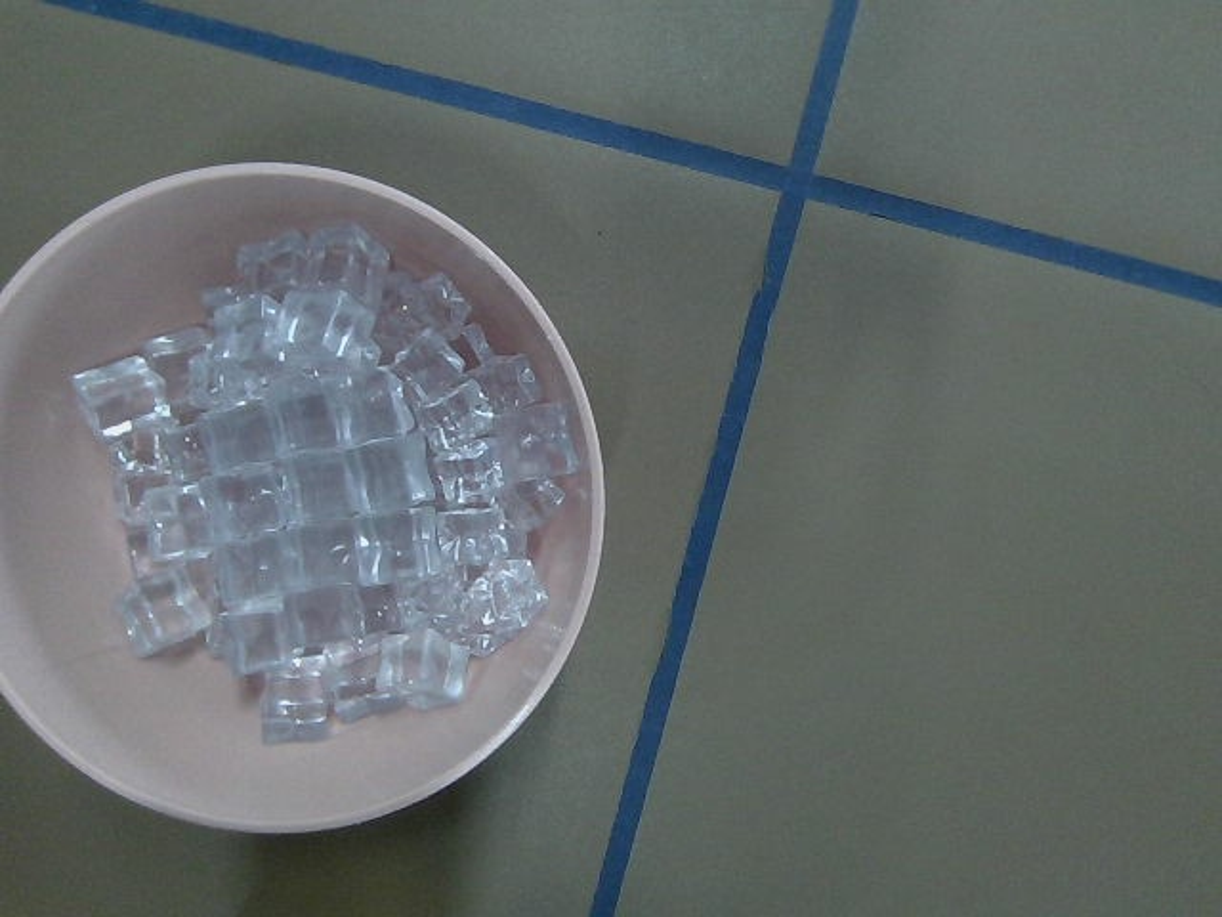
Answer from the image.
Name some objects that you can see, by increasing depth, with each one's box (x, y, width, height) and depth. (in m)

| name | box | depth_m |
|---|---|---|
| clear plastic cube | [307, 224, 83, 89] | 0.294 |
| clear plastic cube | [332, 369, 84, 78] | 0.296 |
| clear plastic cube | [199, 401, 78, 73] | 0.298 |
| clear plastic cube | [281, 449, 80, 74] | 0.298 |
| clear plastic cube | [346, 432, 89, 82] | 0.298 |
| pink bowl | [0, 164, 605, 667] | 0.299 |
| clear plastic cube | [237, 229, 70, 69] | 0.299 |
| clear plastic cube | [495, 403, 85, 78] | 0.300 |
| clear plastic cube | [359, 506, 82, 79] | 0.301 |
| clear plastic cube | [200, 464, 90, 79] | 0.301 |
| clear plastic cube | [214, 529, 88, 79] | 0.303 |
| clear plastic cube | [416, 378, 79, 71] | 0.303 |
| clear plastic cube | [433, 439, 71, 65] | 0.305 |
| clear plastic cube | [284, 585, 81, 63] | 0.305 |
| clear plastic cube | [73, 355, 97, 86] | 0.306 |
| clear plastic cube | [437, 506, 73, 61] | 0.307 |
| clear plastic cube | [376, 627, 94, 82] | 0.311 |
| clear plastic cube | [143, 485, 71, 77] | 0.313 |
| clear plastic cube | [260, 669, 70, 74] | 0.313 |
| clear plastic cube | [116, 565, 96, 92] | 0.316 |

